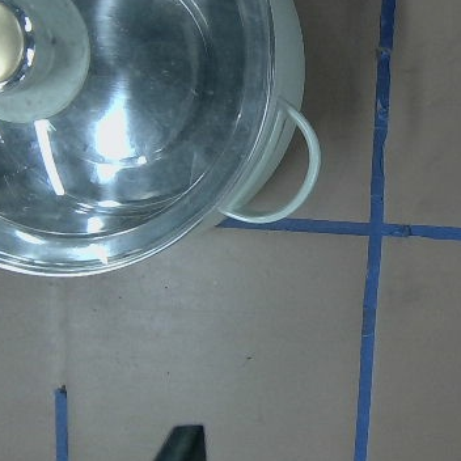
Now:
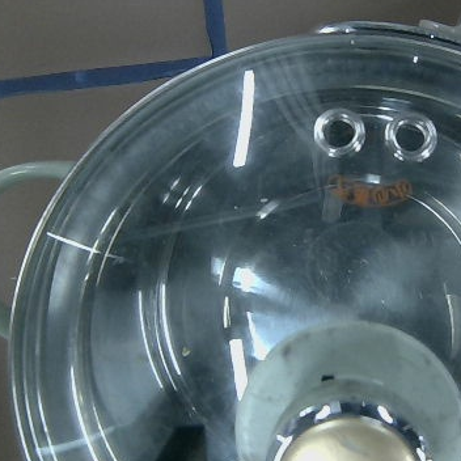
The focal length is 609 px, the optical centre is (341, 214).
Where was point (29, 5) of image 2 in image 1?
out of view
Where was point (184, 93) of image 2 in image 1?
out of view
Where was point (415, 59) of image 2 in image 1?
out of view
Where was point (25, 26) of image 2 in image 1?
out of view
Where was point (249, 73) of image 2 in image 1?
out of view
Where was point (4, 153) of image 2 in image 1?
out of view
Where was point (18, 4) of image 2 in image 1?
out of view
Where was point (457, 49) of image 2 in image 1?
out of view
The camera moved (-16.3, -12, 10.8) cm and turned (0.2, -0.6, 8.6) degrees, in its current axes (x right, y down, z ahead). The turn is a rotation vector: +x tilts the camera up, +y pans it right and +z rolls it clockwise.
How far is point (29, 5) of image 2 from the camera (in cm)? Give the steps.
Same point in image 1: out of view, so can't triangulate
Estimated depth: about 32.9 cm
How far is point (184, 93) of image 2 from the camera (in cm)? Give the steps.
Same point in image 1: out of view, so can't triangulate
Estimated depth: about 20.3 cm
